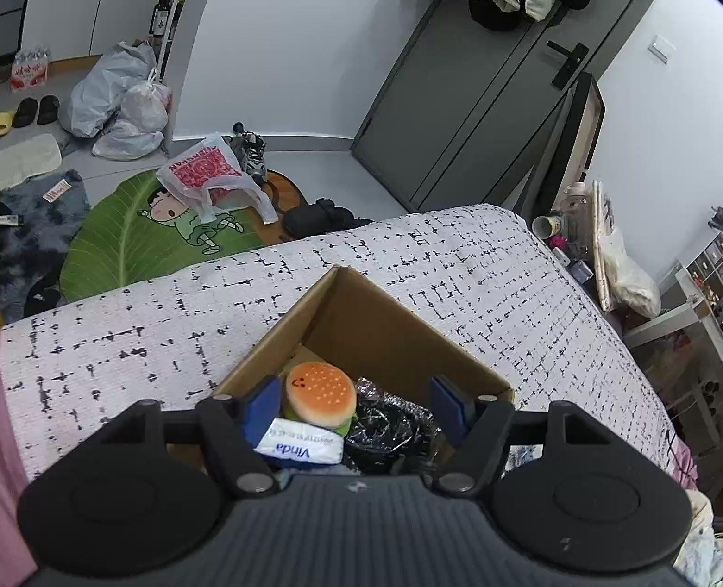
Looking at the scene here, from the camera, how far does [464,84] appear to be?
1148mm

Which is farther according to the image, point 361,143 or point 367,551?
point 361,143

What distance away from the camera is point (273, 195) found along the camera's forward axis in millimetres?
1140

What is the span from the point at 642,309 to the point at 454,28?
1.249 meters

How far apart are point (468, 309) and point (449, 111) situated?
1146 millimetres

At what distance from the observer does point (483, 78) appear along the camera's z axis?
42.70 inches

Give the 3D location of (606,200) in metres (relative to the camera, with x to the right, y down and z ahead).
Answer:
(0.700, -0.269, 0.777)

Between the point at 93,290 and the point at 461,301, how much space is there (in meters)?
0.769

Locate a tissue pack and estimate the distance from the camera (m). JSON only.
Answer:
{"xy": [302, 443], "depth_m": 0.163}

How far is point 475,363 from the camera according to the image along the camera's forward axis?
22.4 cm

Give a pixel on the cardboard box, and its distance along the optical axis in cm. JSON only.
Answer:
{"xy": [383, 324], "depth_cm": 23.8}

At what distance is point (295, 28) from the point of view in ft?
3.003

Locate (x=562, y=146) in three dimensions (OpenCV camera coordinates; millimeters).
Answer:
(507, -372, 702)

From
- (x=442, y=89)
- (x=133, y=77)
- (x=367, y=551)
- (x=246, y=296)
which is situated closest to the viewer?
(x=367, y=551)

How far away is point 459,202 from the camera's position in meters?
1.330

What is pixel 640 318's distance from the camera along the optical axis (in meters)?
0.716

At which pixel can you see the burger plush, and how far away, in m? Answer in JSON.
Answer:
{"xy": [321, 393], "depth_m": 0.218}

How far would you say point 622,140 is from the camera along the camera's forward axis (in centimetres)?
81.3

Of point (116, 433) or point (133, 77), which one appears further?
point (133, 77)

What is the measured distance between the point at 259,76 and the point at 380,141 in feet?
2.234
